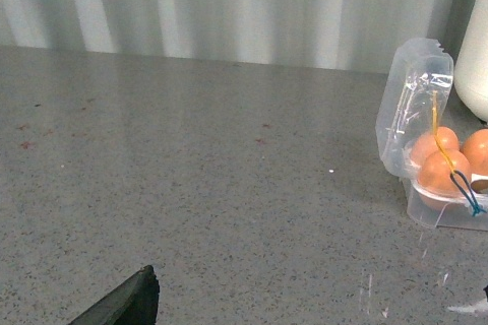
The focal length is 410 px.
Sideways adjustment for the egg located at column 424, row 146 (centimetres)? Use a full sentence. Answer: Taken left-right from the claw, the egg located at column 424, row 146 is located 10.9 cm to the right.
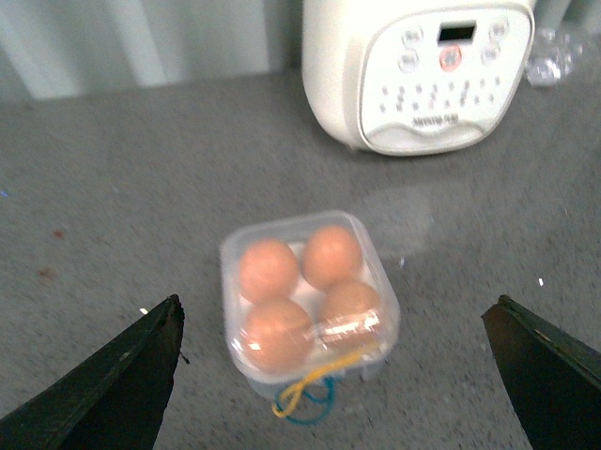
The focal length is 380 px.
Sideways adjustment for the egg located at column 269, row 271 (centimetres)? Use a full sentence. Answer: Taken left-right from the claw, the egg located at column 269, row 271 is located 2.7 cm to the left.
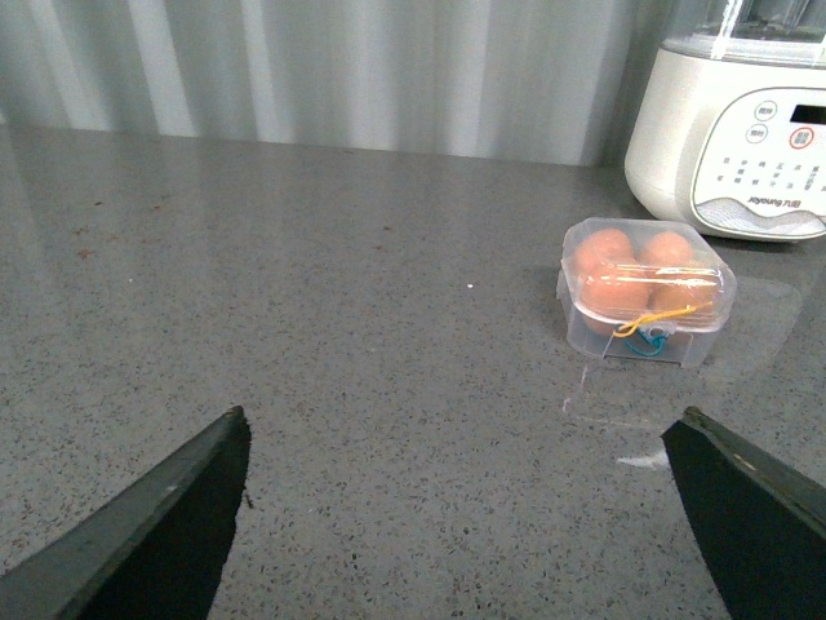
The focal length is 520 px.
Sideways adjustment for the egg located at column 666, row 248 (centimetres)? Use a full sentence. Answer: Taken left-right from the claw, the egg located at column 666, row 248 is located 16.9 cm to the right.
